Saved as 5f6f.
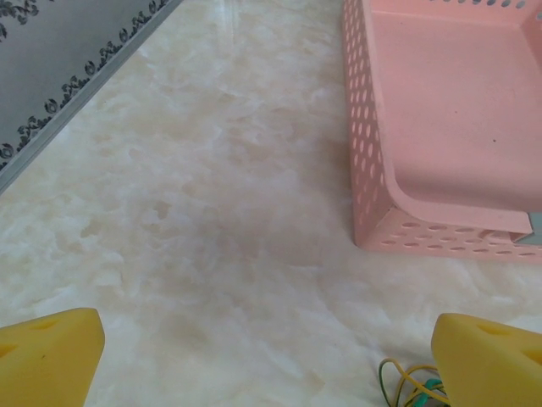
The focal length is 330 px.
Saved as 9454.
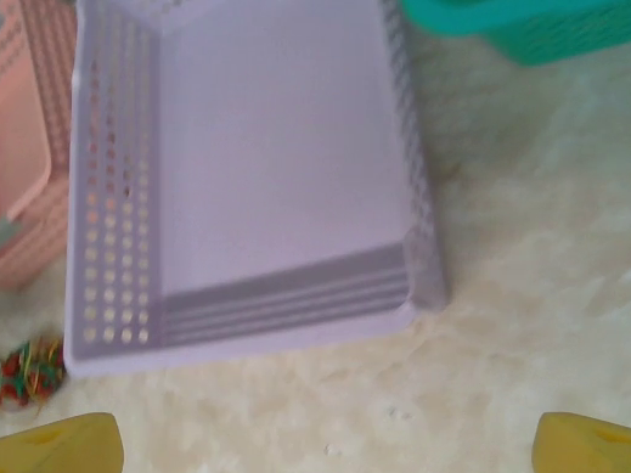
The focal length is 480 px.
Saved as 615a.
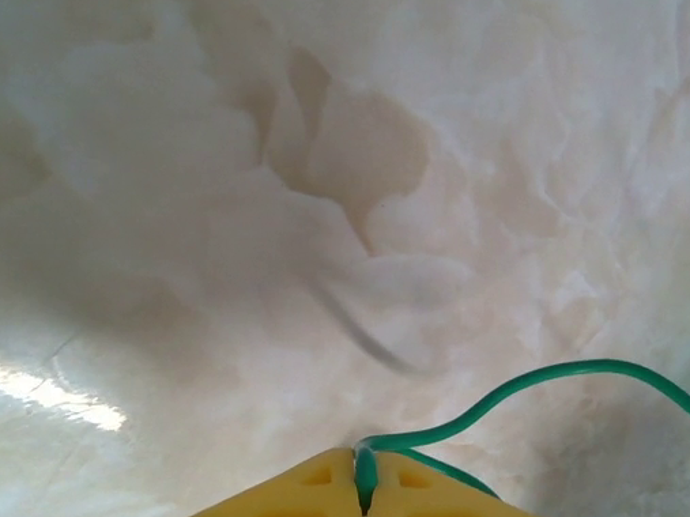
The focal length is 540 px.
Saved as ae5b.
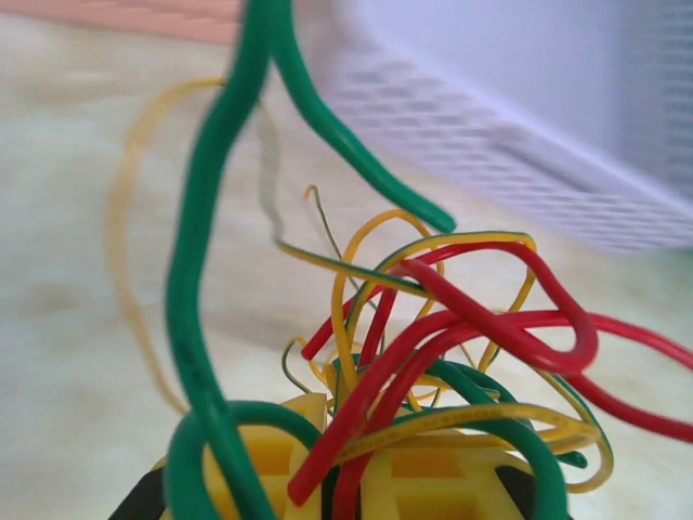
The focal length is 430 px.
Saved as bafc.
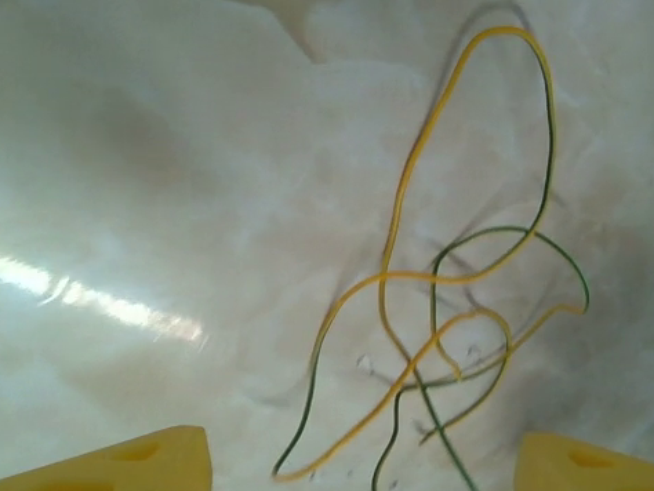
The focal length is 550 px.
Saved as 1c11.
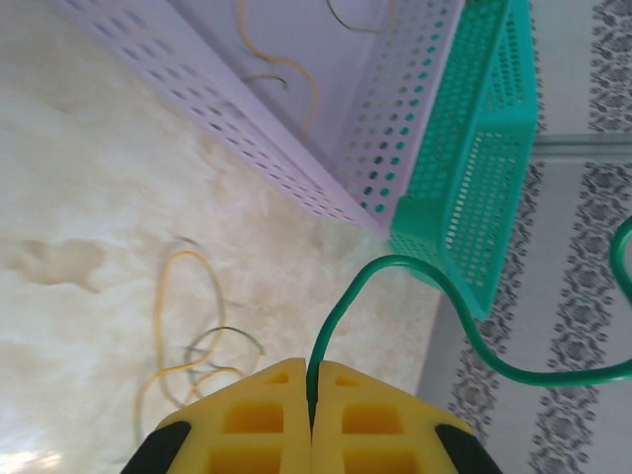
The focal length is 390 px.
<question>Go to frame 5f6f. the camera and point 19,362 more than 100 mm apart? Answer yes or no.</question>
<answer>no</answer>
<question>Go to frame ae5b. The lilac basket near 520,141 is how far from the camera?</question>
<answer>around 193 mm</answer>
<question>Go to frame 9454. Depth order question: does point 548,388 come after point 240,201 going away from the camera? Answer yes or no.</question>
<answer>no</answer>
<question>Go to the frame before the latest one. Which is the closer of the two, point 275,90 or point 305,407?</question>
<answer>point 275,90</answer>
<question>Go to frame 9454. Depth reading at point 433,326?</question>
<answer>around 285 mm</answer>
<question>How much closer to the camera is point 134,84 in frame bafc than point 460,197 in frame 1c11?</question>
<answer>469 mm</answer>
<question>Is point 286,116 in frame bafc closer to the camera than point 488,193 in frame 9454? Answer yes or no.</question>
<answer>yes</answer>
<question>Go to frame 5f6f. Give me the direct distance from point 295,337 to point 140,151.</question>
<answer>around 176 mm</answer>
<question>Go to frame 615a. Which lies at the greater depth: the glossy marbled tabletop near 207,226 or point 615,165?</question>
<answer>point 615,165</answer>
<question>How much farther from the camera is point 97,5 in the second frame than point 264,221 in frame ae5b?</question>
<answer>215 mm</answer>
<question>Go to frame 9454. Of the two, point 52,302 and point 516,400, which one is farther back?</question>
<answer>point 52,302</answer>
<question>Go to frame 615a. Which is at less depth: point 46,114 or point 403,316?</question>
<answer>point 46,114</answer>
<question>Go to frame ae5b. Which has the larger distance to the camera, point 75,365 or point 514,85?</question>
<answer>point 514,85</answer>
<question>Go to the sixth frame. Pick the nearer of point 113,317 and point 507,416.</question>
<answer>point 113,317</answer>
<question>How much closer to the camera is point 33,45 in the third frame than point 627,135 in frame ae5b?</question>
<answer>249 mm</answer>
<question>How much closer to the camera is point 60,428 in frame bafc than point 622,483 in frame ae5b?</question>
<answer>108 mm</answer>
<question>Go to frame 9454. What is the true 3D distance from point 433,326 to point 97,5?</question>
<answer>around 396 mm</answer>
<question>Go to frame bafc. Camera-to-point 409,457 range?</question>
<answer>around 230 mm</answer>
